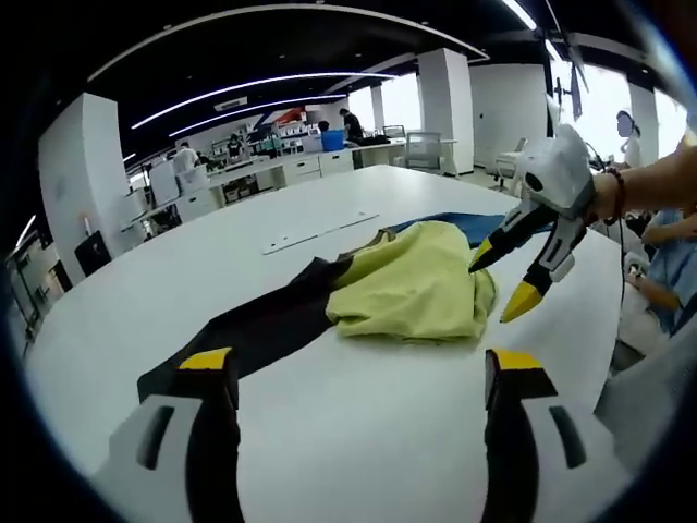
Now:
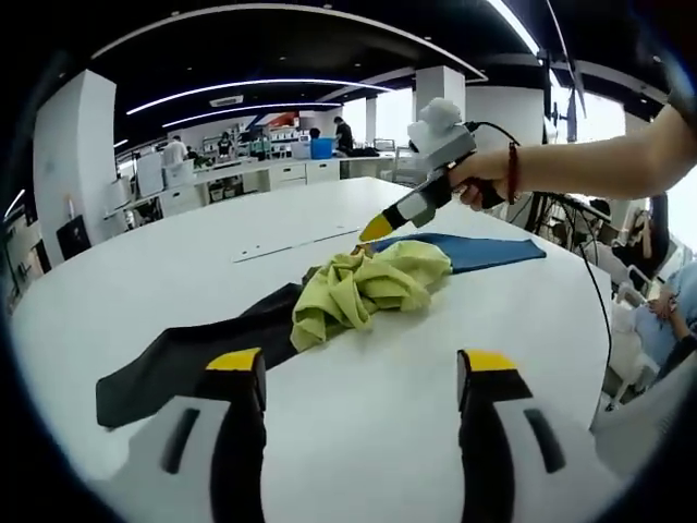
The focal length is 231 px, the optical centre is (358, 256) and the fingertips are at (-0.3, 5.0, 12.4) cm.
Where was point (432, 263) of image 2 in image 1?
[451, 241]
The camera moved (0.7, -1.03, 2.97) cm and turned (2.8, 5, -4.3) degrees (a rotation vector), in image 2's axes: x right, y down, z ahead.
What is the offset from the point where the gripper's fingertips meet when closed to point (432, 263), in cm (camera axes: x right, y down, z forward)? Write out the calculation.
In image 1: (451, 241)
Lens distortion: small
With the camera's turn undone = (451, 241) rotated by (-2.8, -5, 4.3) degrees = (429, 259)
Parallax in y = 259 − 263 = -4 px, too small to triangulate
Estimated depth ≈ 33.7 cm
Right of the camera ≈ 11.2 cm
Down from the camera ≈ 1.0 cm
Offset = (right, down, depth) − fingertips = (11.2, 1.0, 33.7) − (-0.3, 5.0, 12.4) = (11.5, -4.0, 21.3) cm
If I closed now, would that point be between the fingertips? no
